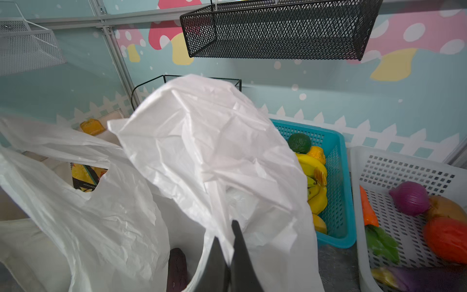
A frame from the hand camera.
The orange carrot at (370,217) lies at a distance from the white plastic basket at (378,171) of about 152 millimetres.
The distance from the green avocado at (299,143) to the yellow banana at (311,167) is 84 millimetres.
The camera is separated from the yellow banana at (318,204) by 384 millimetres.
